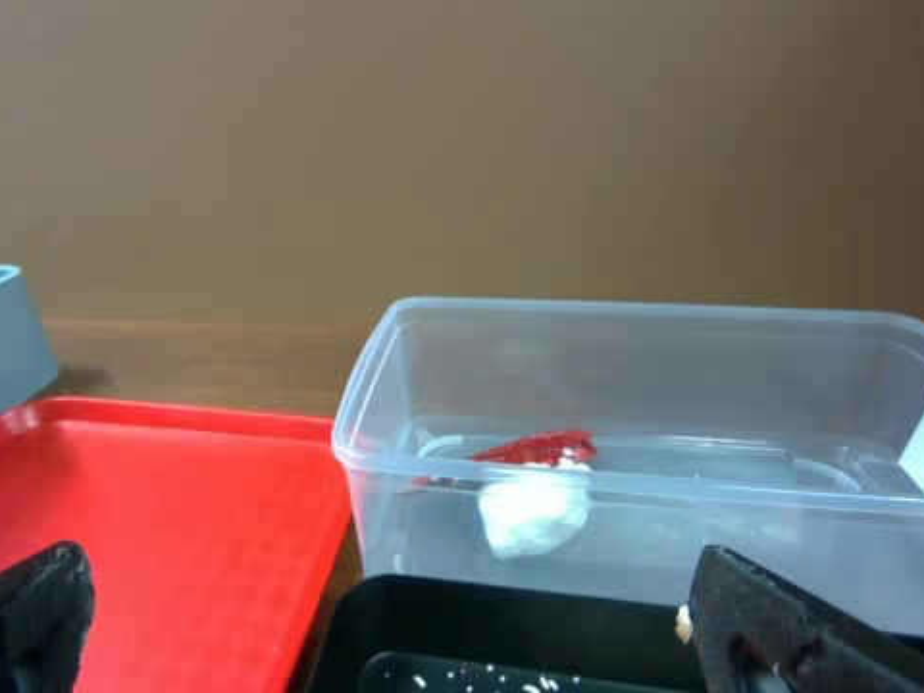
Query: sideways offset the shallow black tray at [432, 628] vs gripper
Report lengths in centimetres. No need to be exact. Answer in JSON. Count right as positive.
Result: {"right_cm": 2}
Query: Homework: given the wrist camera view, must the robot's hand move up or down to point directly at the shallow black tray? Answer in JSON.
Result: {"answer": "down"}
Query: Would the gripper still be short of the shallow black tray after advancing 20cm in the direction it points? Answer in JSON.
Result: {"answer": false}
